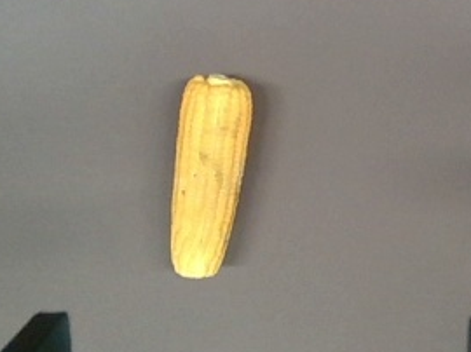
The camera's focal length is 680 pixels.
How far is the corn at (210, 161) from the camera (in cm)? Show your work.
Physical size ≈ 15.4 cm
Edge pixels: (197, 278), (220, 75)
Size in pixels = √((220 − 197)² + (278 − 75)²) = 204 px
Depth = focal length × physical size ÷ size in pixels = 680 × 15.4 ÷ 204 = 51.3 cm
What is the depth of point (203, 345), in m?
0.560
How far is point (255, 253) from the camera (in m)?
0.541
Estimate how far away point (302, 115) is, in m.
0.515
